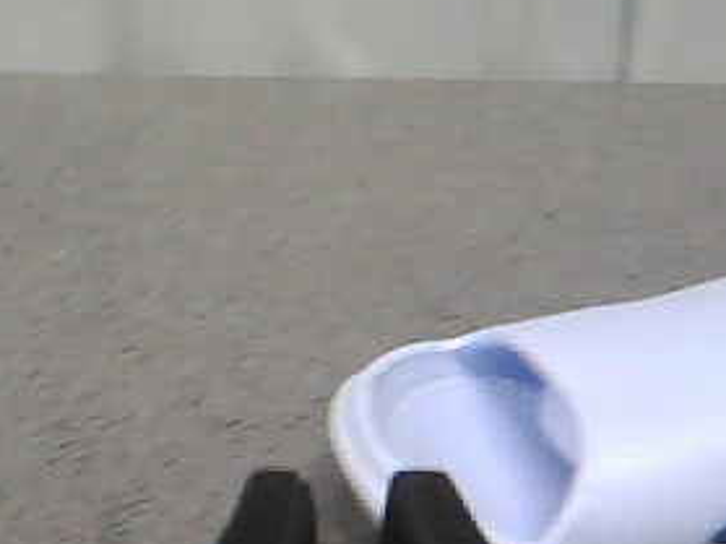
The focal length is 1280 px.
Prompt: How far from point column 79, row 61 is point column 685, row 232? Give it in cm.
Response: 29.2 cm

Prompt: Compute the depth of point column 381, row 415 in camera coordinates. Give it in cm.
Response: 29.7 cm

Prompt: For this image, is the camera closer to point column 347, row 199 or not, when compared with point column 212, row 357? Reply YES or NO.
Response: NO

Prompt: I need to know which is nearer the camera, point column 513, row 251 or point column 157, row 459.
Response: Point column 157, row 459

